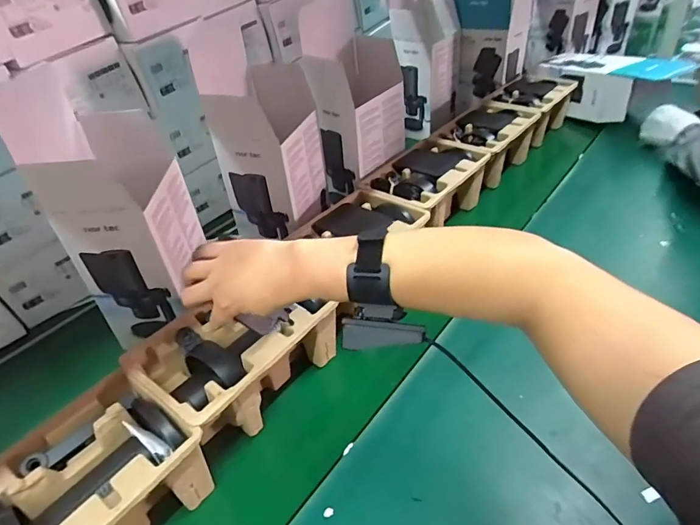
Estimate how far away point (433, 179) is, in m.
0.77
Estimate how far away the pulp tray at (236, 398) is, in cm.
53.8
